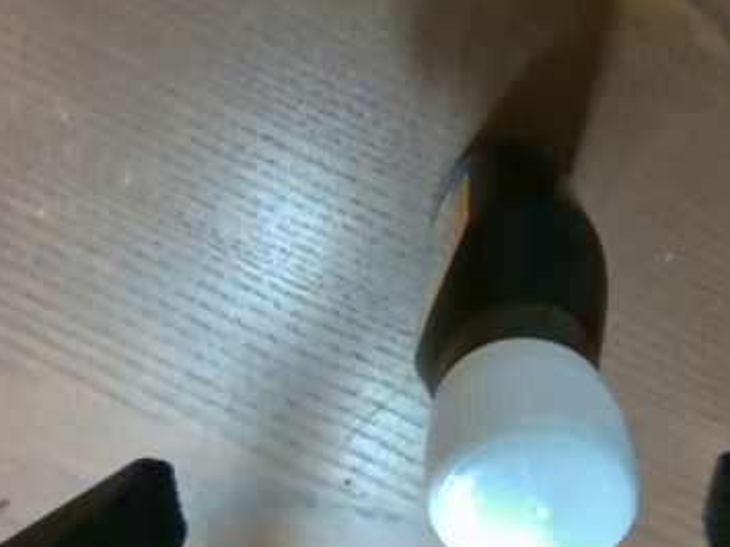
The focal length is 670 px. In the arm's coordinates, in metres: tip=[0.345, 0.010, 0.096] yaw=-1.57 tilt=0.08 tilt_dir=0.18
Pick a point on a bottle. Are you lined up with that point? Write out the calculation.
Bottle: at (533, 480)
Spot straight below the gripper: (420, 490)
Offset right in the picture ≈ 0.015 m
Offset up in the picture ≈ 0.007 m
Picture right, in the arm's axes = (cos(yaw), sin(yaw)) = (cos(-1.57), sin(-1.57)) = (0.001, -1.000)
Picture up, in the arm's axes = (-sin(yaw), cos(yaw)) = (1.000, 0.001)
Move = offset right × picture right + offset up × picture up = 0.015 × (0.001, -1.000) + 0.007 × (1.000, 0.001) = (0.007, -0.015) m
New position = tip + move = (0.345, 0.010) + (0.007, -0.015) = (0.352, -0.005) m
Distance to move = √(0.007² + (-0.015)²) = 0.017 m
Lined up (within 0.02 m)? 0.017 < 0.02, so yes
